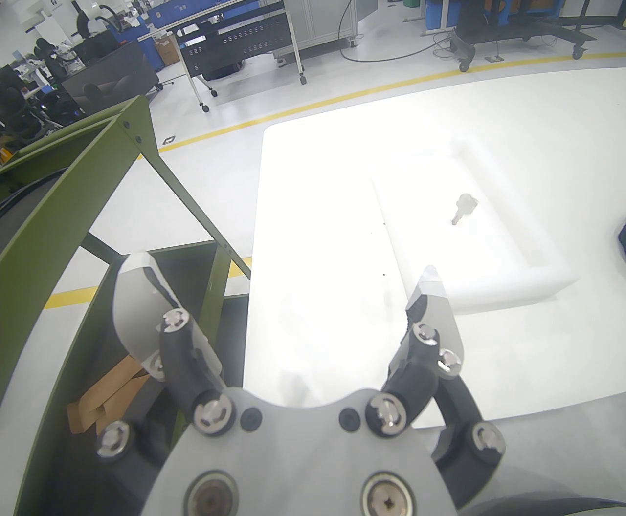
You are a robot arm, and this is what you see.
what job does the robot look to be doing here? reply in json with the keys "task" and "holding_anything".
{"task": "seems to be reaching for a small grey item on the white table", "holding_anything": false}
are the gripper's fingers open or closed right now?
open
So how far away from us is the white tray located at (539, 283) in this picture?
0.226 metres.
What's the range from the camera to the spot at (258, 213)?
The spot at (258, 213) sits about 0.415 metres away.
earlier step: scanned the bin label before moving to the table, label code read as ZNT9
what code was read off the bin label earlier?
ZNT9
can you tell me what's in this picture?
an open two-fingered gripper hovers by a white table with a shallow white tray holding a small grey object, with a green metal cart on the left and a workshop-like room behind.
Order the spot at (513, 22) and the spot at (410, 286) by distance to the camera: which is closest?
Going with the spot at (410, 286).
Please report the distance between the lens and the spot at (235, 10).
About 2.093 metres from the camera.
